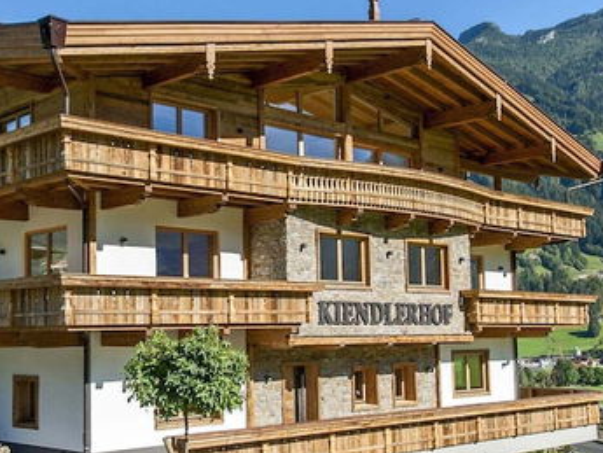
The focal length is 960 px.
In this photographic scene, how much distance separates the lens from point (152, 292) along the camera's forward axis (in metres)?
19.1

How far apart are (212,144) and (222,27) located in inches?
106

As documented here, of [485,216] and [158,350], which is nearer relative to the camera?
[158,350]

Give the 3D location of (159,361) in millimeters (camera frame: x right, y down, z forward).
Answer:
(-2458, 2335, 16549)

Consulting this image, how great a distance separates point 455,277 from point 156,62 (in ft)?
36.6

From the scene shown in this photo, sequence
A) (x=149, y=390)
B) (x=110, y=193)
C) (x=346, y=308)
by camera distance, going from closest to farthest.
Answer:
(x=149, y=390), (x=110, y=193), (x=346, y=308)

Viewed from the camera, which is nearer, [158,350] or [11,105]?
[158,350]

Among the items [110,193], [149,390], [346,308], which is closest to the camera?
[149,390]

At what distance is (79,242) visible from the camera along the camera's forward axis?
20.7 metres

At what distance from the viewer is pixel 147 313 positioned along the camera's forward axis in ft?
62.3

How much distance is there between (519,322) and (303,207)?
9577mm

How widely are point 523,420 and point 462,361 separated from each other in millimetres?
3765

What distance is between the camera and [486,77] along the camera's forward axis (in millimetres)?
27749

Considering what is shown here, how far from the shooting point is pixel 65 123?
17936mm

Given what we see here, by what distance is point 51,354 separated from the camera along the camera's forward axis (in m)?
21.1

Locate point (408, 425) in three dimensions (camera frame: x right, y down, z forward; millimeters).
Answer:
(2410, 4527, 22037)

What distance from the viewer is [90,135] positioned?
18.4m

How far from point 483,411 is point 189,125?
10361mm

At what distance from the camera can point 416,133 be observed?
29.1 metres

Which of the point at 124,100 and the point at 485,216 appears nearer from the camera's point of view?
the point at 124,100

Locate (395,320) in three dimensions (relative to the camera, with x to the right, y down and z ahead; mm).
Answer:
(2434, 2447, 25148)

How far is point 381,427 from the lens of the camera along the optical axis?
21.3 metres

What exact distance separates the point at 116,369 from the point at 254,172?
5311mm
